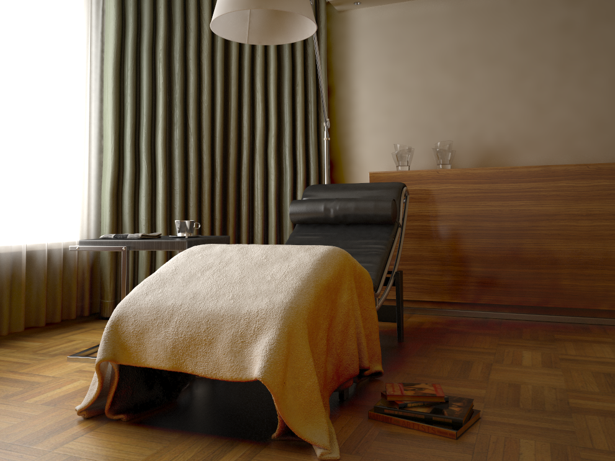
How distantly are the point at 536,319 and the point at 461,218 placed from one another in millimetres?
710

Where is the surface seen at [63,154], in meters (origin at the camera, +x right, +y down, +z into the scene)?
(-1.37, -0.43, 3.06)

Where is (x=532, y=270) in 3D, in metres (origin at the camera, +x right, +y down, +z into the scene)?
(1.30, 0.23, 3.20)

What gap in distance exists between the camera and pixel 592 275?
3.09 meters

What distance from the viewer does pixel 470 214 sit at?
332 cm

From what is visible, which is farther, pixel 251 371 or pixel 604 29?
pixel 604 29

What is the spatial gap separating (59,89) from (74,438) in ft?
7.03

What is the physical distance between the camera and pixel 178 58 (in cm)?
343

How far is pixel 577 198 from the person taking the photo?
10.2 ft

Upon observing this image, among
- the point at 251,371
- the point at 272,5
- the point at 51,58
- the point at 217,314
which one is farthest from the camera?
the point at 51,58

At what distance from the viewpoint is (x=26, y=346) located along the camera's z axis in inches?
106

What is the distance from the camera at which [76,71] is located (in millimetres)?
3147

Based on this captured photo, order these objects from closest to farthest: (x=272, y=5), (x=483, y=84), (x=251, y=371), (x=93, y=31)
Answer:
(x=251, y=371)
(x=272, y=5)
(x=93, y=31)
(x=483, y=84)

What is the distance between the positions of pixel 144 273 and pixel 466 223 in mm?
1980

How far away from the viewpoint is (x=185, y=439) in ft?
5.20

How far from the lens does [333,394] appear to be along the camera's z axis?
6.41ft

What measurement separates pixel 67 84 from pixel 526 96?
2.89m

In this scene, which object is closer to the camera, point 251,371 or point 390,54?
point 251,371

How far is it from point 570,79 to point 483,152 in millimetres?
715

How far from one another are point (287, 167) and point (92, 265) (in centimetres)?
139

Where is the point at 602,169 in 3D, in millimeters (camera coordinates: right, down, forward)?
(1650, -344, 3045)

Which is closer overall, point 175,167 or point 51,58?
point 51,58

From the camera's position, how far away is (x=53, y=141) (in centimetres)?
305
